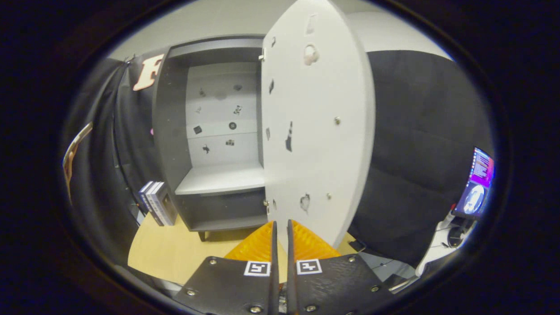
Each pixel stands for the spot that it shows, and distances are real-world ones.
The vector from the point at 163,138 to the point at 229,75 has a length of 0.465 m.
The 3D distance between the point at 218,178 and the point at 243,220 comes to 0.215 m.
Along the camera's viewing axis, the point at 218,178 is 0.527 m out.
In this image, the depth of the point at 163,138 is roughly 0.361 m.
Subtracting the depth of the point at 243,220 from that of the point at 264,207 gives 0.092 m.
The camera sees the point at 258,196 at a depth of 0.694 m.
The Euclidean distance from the point at 258,196 to the point at 212,92 measures 0.629 m.
